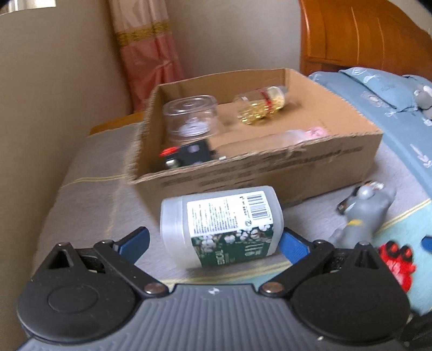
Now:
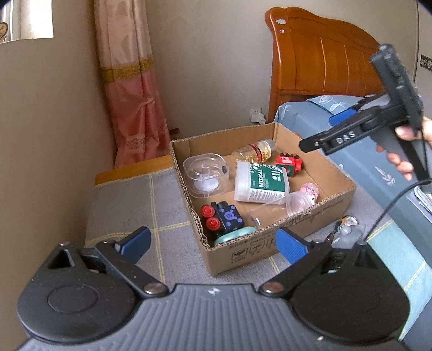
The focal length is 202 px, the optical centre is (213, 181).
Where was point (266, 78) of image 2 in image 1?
[296, 45]
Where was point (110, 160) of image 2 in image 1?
hidden
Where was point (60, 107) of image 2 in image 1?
[61, 65]
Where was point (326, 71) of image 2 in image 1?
[359, 42]
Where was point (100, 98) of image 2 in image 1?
[114, 61]
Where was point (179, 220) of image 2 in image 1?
hidden
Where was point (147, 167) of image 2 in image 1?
[140, 117]
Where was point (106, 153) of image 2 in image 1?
[119, 114]
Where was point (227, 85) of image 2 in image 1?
[253, 51]
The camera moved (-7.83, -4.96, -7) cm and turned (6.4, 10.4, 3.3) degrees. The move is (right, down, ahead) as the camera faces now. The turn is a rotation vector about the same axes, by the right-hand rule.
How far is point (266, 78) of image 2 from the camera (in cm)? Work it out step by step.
In image 1: (296, 45)
Lens distortion: too large to triangulate
Depth: about 114.3 cm
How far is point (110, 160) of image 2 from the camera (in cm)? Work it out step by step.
In image 1: hidden, so can't triangulate
Depth: about 74.5 cm
